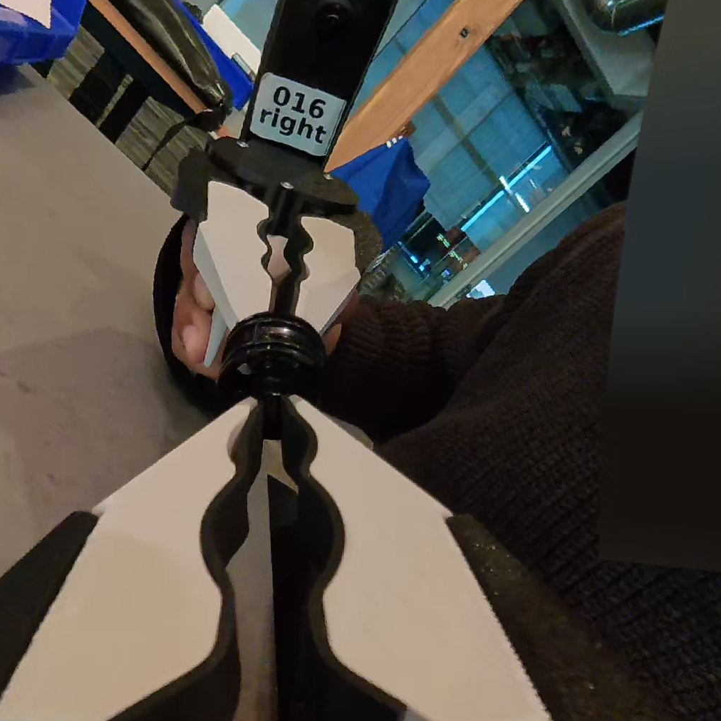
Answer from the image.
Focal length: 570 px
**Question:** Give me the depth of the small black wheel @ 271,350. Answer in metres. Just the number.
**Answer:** 0.163

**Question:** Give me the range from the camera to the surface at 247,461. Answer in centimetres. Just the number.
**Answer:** 10.9

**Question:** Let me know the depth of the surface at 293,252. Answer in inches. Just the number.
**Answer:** 9.4

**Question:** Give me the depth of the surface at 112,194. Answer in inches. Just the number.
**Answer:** 18.0

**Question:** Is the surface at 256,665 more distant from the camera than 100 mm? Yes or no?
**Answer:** Yes.

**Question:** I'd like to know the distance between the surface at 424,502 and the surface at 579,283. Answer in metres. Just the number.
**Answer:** 0.250

